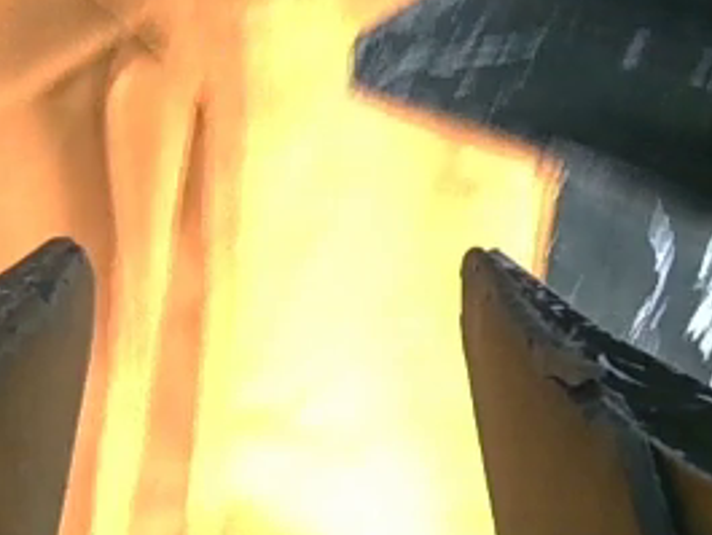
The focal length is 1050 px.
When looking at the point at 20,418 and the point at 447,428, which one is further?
the point at 447,428

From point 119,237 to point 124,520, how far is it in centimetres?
8.8

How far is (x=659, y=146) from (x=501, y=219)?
9.3cm

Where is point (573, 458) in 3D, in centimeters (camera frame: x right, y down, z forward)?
(2.0, 1.7, 9.9)

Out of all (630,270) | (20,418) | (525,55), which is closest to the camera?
(20,418)

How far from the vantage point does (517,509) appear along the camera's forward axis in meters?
0.121

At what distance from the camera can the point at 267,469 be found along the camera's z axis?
282 millimetres

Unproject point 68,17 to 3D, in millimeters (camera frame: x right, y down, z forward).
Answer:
(-56, -48, 196)

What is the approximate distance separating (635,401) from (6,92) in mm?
145

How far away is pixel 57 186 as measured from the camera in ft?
0.699

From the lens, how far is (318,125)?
9.32 inches

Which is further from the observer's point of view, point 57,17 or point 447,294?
point 447,294

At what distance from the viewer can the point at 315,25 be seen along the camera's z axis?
0.222m

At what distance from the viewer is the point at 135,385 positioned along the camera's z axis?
0.813 feet

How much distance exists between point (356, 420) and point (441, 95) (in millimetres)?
121

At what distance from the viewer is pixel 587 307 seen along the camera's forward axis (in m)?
0.297

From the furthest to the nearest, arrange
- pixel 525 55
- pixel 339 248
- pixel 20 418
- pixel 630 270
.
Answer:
pixel 630 270 > pixel 339 248 > pixel 525 55 > pixel 20 418

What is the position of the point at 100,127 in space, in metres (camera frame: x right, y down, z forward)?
(-0.052, -0.028, 0.208)

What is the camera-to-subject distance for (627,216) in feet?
0.939

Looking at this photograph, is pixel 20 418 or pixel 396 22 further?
pixel 396 22

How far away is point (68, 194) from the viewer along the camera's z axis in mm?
214

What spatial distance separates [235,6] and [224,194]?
1.64 inches
